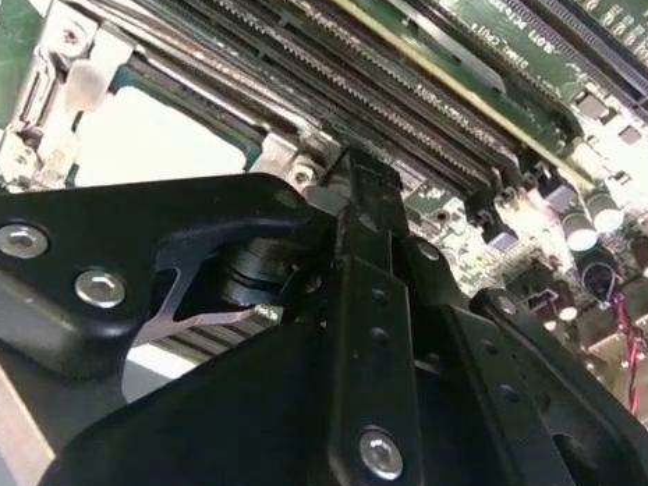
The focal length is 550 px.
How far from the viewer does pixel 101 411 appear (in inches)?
2.73

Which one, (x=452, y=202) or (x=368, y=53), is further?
(x=452, y=202)

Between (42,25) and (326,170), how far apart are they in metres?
0.083

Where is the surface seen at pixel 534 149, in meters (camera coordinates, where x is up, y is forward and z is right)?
(0.025, 0.143, 0.055)

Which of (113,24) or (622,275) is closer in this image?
(113,24)

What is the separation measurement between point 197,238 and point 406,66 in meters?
0.075

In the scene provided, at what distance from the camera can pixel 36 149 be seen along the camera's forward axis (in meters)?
0.161

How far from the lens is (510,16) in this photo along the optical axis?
0.423 feet

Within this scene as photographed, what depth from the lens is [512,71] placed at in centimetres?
13.8

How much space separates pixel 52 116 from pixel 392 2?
0.097 metres

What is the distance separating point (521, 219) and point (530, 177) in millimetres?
12

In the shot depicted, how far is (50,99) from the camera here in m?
0.149

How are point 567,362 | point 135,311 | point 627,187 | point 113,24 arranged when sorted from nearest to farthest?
point 135,311 < point 567,362 < point 113,24 < point 627,187

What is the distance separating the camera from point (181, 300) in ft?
0.342

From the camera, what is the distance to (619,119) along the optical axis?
0.145m

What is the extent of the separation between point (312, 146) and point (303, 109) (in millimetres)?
11

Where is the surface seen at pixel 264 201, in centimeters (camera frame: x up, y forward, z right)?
(0.9, 11.1, -1.2)

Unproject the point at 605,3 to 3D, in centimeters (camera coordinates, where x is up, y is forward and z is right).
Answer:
(5.6, 12.5, 6.6)

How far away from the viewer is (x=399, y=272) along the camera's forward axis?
121 mm

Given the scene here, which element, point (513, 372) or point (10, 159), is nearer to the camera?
point (513, 372)

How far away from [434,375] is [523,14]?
0.086 m

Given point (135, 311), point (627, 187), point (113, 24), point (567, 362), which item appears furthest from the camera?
point (627, 187)

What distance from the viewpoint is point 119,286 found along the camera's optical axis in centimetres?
7.4
